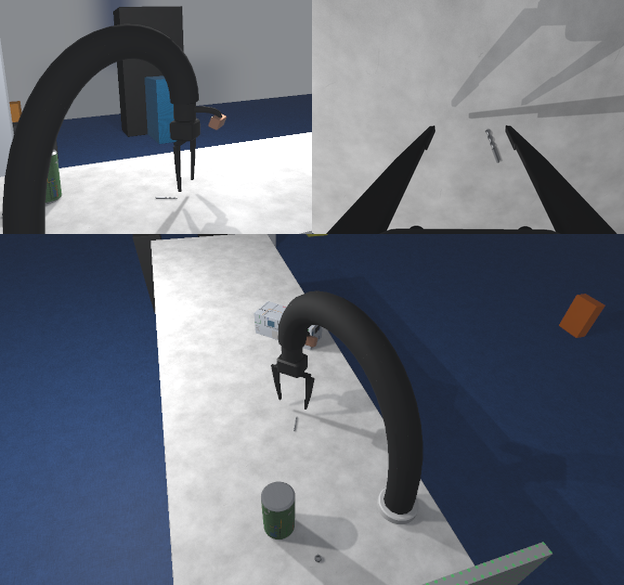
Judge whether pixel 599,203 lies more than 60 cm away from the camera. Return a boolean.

false

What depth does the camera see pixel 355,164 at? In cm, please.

Looks like 21.7 cm.

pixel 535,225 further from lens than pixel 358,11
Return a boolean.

true

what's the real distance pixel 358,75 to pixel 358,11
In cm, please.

About 6.2 cm, straight-line.

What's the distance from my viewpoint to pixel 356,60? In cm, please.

16.6 cm.

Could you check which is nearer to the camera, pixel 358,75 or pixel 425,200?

Going with pixel 358,75.

